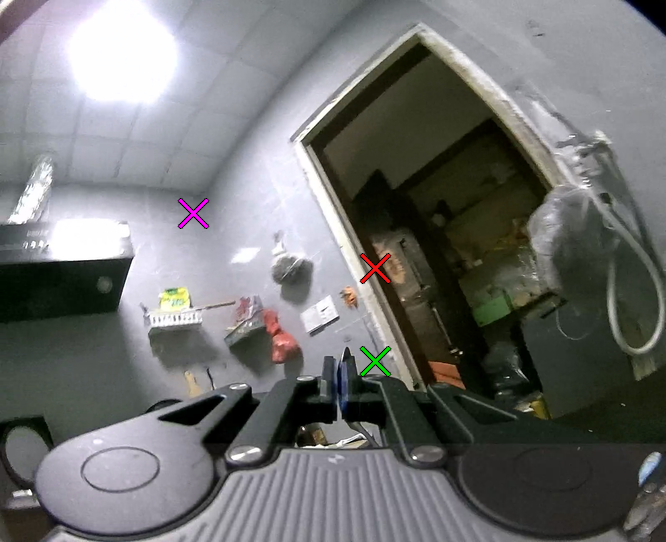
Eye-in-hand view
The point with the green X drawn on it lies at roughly 104 cm from the camera.
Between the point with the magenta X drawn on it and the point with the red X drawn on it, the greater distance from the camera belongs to the point with the magenta X drawn on it.
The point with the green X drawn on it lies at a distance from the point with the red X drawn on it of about 34 cm.
